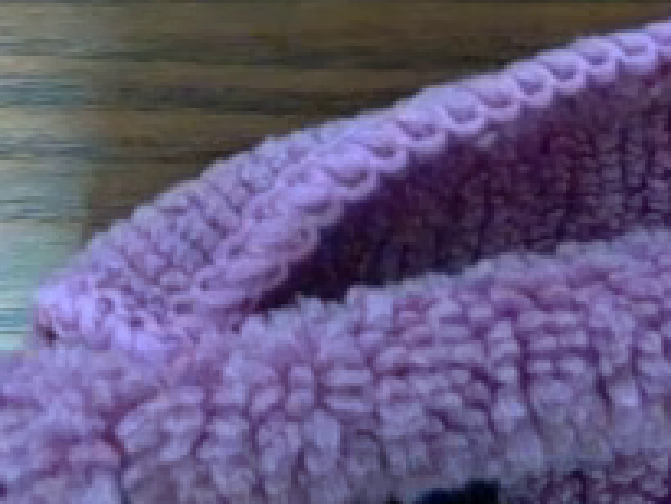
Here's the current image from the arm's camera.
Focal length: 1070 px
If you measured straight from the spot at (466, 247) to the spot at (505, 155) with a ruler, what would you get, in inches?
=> 0.3 inches
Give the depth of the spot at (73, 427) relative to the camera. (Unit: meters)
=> 0.071 meters
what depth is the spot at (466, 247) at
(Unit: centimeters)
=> 8.5 centimeters
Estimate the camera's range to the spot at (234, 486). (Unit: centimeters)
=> 7.0 centimeters
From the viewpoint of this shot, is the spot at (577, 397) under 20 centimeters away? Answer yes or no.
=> Yes
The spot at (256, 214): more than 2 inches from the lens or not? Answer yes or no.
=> Yes
